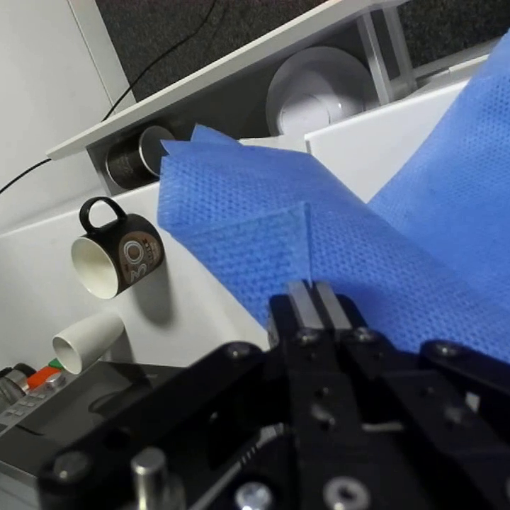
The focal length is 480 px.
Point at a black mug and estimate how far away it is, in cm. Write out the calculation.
Position in the image: (118, 252)
Endpoints: (74, 267), (145, 218)
Size in pixels = sqrt((145 - 74)^2 + (267 - 218)^2) = 86 px
Physical size: about 11.4 cm
Distance = focal length * physical size / size in pixels = 480 * 11.4 / 86 = 63.6 cm
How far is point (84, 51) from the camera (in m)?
1.684
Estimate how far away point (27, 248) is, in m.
0.896
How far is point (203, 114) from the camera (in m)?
0.774
